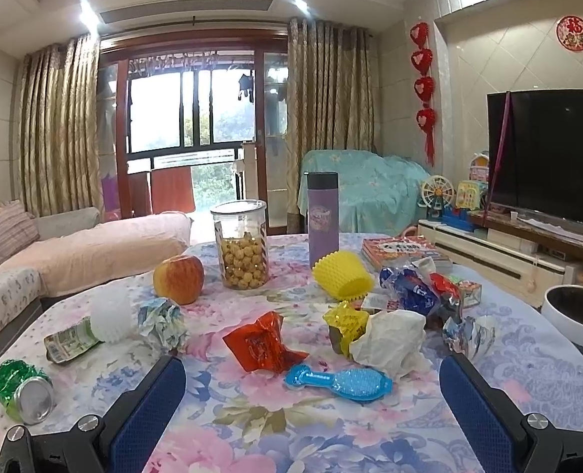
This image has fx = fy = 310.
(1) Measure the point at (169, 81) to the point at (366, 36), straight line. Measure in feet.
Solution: 7.7 feet
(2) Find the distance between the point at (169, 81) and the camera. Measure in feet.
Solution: 10.8 feet
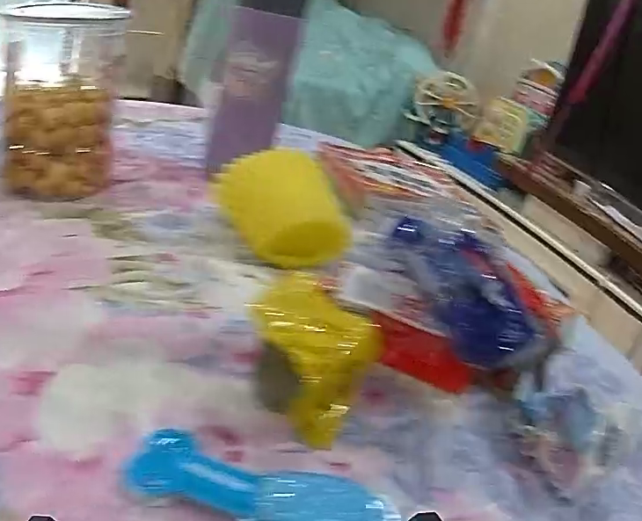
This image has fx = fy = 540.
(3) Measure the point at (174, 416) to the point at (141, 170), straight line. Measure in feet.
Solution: 1.1 feet
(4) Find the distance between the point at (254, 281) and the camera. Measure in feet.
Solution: 1.2 feet
